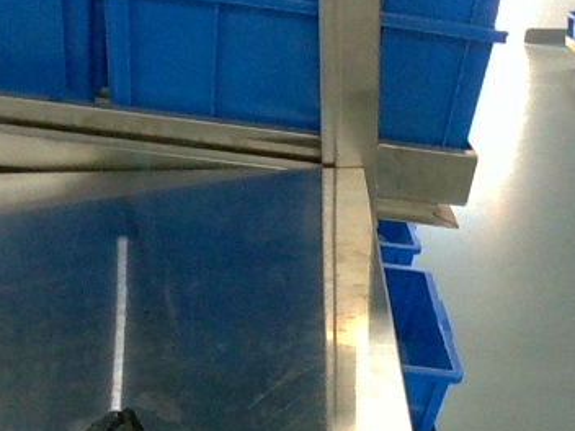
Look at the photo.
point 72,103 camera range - 81.1 cm
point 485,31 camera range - 76.8 cm
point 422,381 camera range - 104.7 cm
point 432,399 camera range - 105.8 cm
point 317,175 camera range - 75.4 cm
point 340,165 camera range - 77.0 cm
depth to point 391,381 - 42.4 cm
